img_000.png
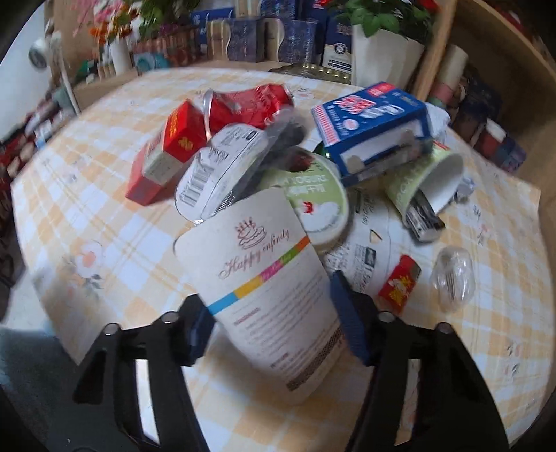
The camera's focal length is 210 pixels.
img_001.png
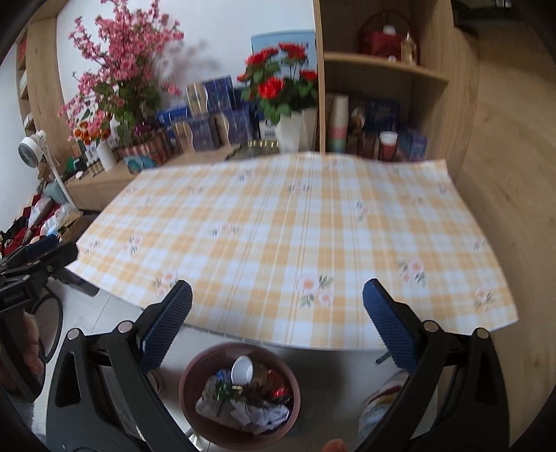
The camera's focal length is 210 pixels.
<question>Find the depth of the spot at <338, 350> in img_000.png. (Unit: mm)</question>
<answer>I'd say 116 mm.</answer>
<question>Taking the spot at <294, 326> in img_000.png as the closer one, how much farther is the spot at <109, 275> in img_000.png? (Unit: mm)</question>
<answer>About 31 mm further away.</answer>
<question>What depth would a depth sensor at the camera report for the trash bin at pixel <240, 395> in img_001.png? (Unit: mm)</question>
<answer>I'd estimate 376 mm.</answer>
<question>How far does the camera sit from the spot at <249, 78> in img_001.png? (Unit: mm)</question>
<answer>Depth: 550 mm.</answer>
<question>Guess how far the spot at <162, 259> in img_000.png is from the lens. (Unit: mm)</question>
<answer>The camera is 146 mm from the spot at <162, 259> in img_000.png.</answer>
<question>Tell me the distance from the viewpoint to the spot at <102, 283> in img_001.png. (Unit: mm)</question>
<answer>Somewhere near 359 mm.</answer>
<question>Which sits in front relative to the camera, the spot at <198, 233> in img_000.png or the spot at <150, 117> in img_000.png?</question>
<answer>That's the spot at <198, 233> in img_000.png.</answer>
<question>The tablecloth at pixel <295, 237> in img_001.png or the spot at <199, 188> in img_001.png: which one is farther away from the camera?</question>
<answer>The spot at <199, 188> in img_001.png.</answer>
